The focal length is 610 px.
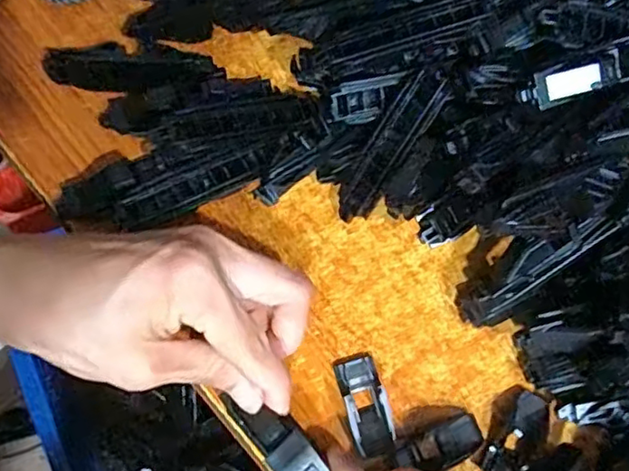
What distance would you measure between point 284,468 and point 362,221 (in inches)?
4.62

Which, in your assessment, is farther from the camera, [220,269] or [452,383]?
[452,383]

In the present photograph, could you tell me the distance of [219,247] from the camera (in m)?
0.24

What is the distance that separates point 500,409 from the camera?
274 millimetres

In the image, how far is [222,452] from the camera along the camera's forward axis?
601 millimetres

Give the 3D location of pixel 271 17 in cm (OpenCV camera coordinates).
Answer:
(-2.2, -11.2, 31.5)

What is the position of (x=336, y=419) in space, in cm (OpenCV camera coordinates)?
(1.0, 8.2, 27.0)

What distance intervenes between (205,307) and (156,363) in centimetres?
2.8

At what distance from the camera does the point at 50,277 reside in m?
0.22

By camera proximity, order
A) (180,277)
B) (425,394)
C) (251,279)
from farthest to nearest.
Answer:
(425,394), (251,279), (180,277)

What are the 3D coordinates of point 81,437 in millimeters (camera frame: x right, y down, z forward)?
(-223, 193, 599)

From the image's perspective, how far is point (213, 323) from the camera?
230 millimetres

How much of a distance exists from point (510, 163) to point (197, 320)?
0.14m

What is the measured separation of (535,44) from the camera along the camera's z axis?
26.0 centimetres

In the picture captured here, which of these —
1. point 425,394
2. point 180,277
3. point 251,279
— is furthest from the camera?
point 425,394

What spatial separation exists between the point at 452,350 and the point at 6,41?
0.862ft

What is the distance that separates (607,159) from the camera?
9.63 inches

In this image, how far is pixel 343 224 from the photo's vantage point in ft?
0.96

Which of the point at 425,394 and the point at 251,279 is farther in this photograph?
the point at 425,394

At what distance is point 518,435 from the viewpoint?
10.62 inches

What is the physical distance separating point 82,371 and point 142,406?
41.6 cm

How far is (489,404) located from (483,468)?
2.8cm
